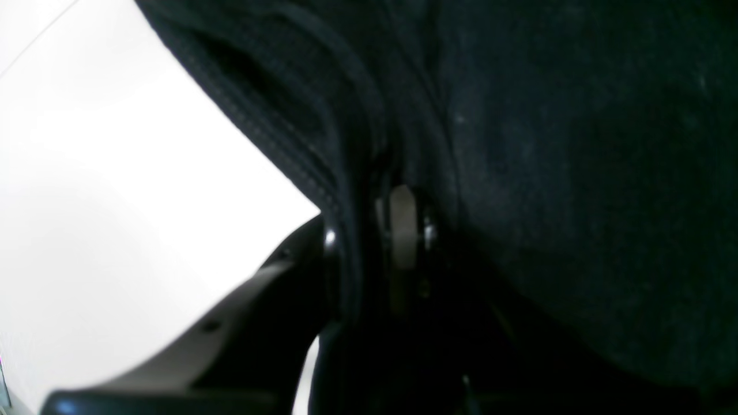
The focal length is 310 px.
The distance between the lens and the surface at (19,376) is 35.2cm.
